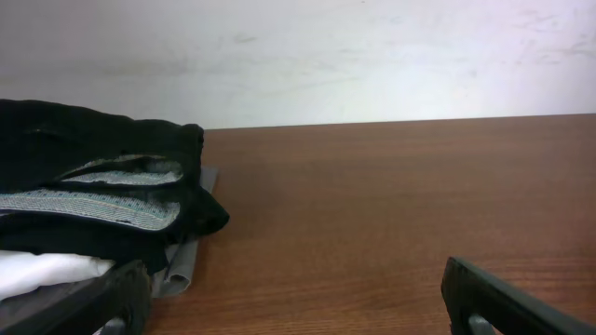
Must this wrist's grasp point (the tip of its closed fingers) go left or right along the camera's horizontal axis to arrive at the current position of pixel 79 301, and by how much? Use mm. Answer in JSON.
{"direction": "left", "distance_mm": 48}

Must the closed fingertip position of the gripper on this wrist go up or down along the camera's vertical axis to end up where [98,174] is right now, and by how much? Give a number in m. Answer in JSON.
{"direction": "up", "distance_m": 0.029}

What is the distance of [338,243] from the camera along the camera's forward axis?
344 millimetres

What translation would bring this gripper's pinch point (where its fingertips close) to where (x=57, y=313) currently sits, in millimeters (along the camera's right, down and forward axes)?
(-50, -3, -33)

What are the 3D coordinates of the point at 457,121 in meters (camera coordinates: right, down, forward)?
(0.336, -0.100, 0.639)

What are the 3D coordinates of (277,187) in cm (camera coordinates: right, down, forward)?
(-3.1, 2.8, 44.1)

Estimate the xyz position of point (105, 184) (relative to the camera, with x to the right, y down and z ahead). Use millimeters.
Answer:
(-157, 13, 243)

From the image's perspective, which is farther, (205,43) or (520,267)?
(205,43)

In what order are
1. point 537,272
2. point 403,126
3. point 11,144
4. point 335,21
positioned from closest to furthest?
point 11,144, point 537,272, point 335,21, point 403,126

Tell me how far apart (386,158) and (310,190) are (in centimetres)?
16.0

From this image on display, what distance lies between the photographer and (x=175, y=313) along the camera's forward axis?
27.1 centimetres

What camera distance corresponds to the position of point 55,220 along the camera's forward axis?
23.1 centimetres

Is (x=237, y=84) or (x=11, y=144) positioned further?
(x=237, y=84)

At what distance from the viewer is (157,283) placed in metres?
0.28

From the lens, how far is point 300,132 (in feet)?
1.98

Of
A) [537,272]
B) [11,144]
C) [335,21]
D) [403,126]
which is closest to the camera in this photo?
[11,144]

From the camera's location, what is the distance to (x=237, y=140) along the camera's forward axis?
0.58 meters

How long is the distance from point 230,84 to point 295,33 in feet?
0.50

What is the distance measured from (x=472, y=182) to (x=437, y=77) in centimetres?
25.9

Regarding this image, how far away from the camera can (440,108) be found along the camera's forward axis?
2.088 feet

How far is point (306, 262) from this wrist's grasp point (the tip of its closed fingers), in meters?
0.23

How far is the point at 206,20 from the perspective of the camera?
51.8cm

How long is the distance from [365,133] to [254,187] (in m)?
0.27

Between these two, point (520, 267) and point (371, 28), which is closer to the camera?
point (520, 267)

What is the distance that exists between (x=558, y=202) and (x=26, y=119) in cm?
63.1

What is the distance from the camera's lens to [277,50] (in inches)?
21.77

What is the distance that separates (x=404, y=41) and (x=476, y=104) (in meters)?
0.22
